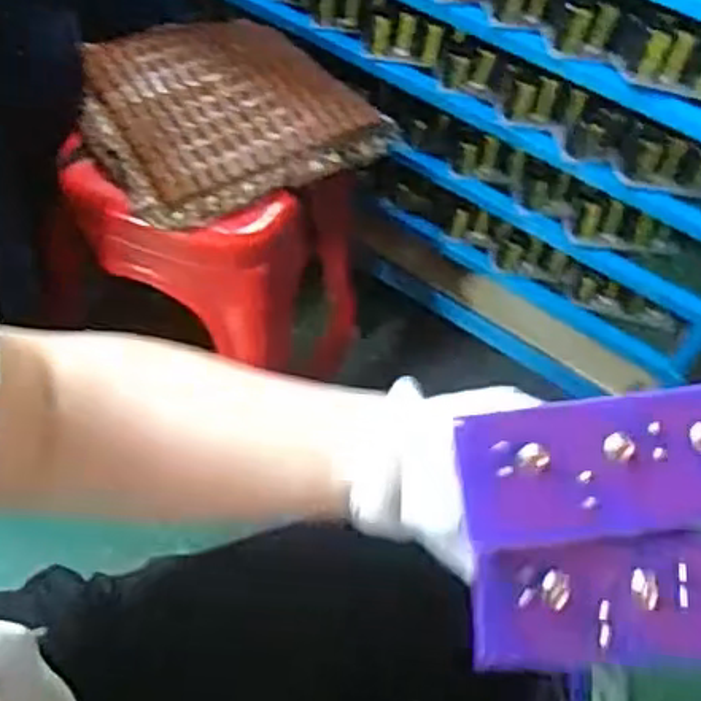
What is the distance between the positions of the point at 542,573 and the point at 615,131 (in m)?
0.699

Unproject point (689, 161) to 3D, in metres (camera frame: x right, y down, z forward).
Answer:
(0.370, -0.208, 0.961)

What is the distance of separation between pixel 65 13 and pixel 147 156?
0.671 ft

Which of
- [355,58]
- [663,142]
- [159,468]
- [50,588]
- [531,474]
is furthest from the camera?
[355,58]

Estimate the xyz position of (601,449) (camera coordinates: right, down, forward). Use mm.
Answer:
(103, 39, 376)

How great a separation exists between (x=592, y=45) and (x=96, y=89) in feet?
1.828

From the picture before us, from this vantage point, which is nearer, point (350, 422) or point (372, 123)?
point (350, 422)

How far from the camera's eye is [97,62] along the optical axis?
3.290 feet

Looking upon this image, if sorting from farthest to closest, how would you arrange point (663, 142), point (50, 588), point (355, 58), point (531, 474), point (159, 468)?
point (355, 58) > point (663, 142) > point (50, 588) > point (159, 468) > point (531, 474)

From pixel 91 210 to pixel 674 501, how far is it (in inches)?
29.43

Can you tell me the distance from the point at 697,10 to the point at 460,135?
0.367 m

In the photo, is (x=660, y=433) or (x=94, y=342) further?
(x=94, y=342)

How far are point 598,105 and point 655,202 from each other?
0.404ft

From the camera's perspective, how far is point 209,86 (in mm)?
1004

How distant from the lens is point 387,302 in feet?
4.462

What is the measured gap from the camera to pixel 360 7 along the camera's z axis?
105.8 cm

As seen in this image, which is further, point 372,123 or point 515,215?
point 515,215

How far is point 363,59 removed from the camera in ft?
3.507

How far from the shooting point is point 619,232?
41.94 inches

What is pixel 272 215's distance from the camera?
0.939m

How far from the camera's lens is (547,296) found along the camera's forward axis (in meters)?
1.205

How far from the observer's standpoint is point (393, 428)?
0.468 meters

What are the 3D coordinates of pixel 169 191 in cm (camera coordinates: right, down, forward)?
(-19.3, -17.0, 92.7)
